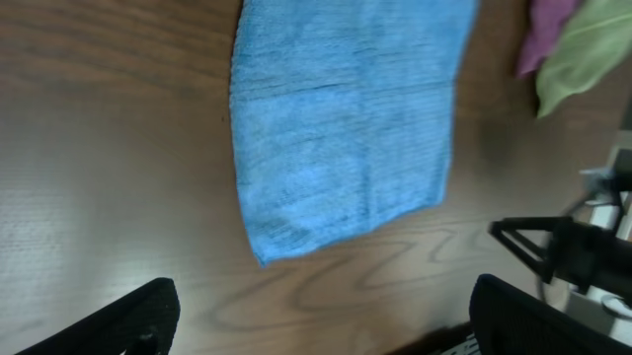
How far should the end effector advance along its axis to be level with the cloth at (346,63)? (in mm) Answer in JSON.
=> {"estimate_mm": 276}
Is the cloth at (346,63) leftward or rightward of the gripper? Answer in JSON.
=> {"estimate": "right"}
